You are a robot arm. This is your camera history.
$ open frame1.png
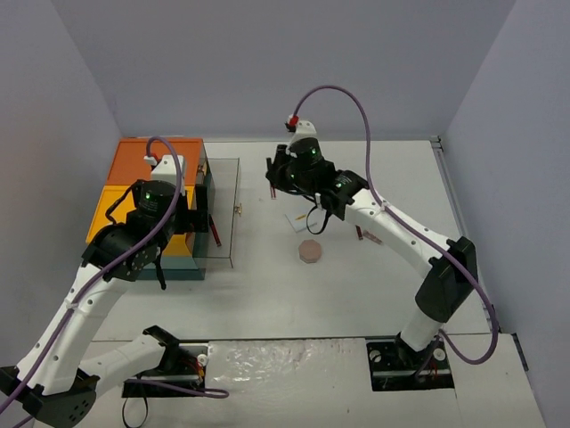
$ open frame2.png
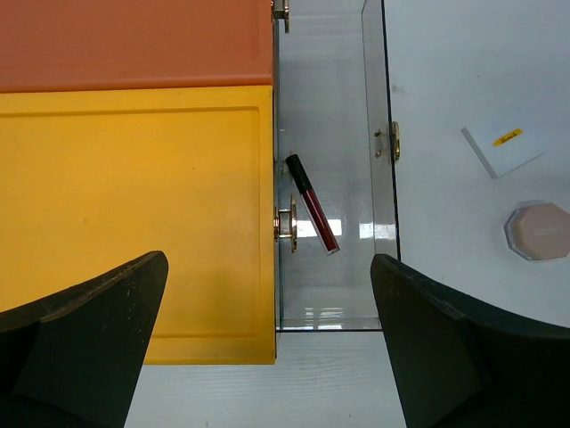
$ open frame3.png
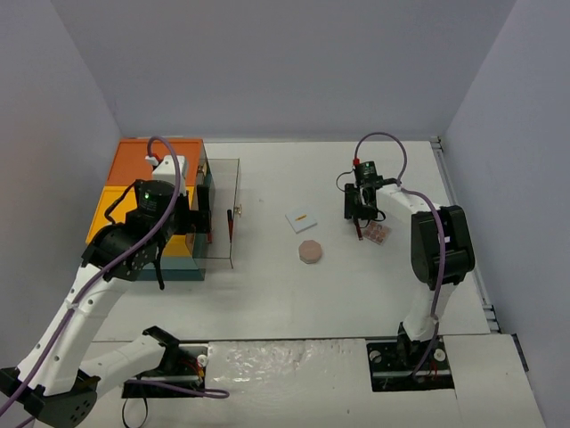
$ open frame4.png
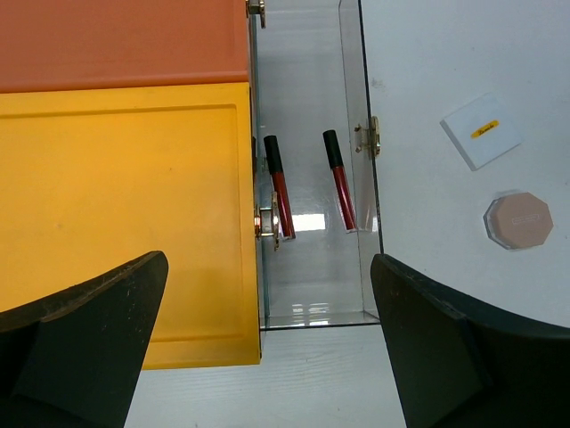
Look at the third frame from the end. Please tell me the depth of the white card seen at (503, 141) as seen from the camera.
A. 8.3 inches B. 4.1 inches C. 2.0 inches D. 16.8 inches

D.

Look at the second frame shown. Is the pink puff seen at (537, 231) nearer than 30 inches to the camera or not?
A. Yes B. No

A.

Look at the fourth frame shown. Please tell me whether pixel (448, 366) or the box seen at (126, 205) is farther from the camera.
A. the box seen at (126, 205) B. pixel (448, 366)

A.

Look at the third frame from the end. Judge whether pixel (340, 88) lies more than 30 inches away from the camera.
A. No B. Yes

A.

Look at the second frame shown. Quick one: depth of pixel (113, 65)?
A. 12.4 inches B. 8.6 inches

B.

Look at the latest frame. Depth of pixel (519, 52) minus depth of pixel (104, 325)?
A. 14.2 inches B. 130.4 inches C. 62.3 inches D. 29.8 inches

A.

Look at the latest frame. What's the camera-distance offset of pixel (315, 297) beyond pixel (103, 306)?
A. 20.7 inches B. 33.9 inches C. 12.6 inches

C.

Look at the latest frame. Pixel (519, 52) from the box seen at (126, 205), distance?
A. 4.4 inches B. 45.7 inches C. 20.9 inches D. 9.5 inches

C.

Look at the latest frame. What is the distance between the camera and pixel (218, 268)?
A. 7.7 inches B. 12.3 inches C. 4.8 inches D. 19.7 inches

A.

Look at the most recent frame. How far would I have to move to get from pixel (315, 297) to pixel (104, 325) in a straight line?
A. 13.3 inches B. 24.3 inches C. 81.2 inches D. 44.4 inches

A.

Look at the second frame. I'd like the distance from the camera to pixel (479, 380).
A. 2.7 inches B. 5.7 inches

A.

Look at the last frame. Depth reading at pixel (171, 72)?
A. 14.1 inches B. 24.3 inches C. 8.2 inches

C.

